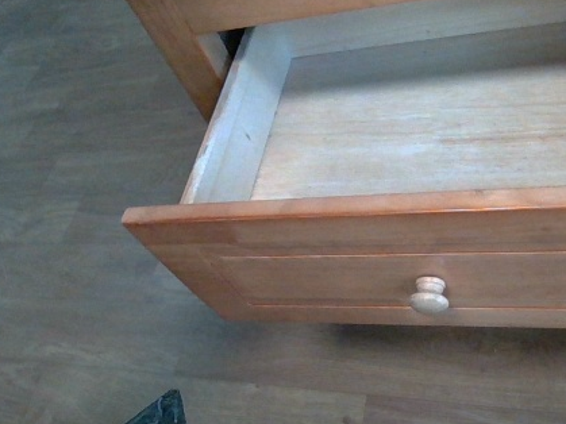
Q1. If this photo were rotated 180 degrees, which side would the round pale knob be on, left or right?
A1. left

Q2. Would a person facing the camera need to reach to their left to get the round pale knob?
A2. yes

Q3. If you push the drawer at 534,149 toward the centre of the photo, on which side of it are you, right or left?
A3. right

